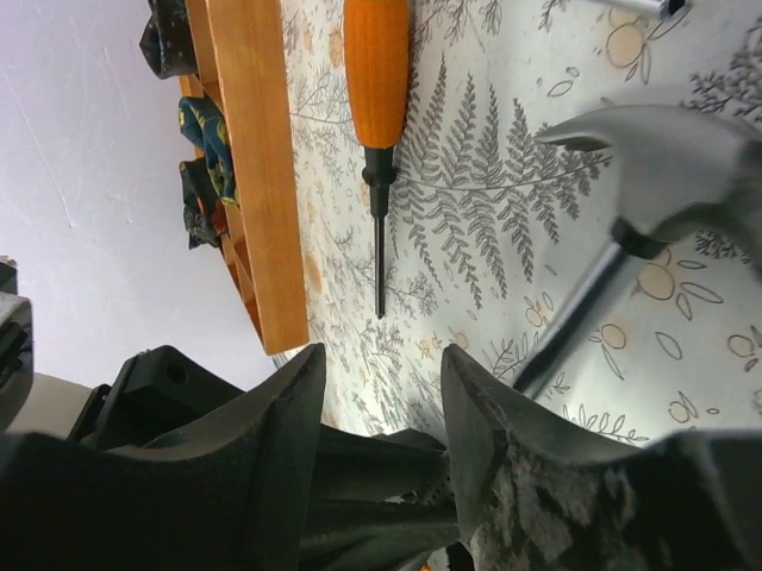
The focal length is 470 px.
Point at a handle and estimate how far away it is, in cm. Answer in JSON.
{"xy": [376, 24], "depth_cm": 17.4}
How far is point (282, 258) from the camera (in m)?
0.43
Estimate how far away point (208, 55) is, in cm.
37.9
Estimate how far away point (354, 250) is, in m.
0.32
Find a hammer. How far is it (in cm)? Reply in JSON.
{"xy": [692, 165], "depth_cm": 9.5}
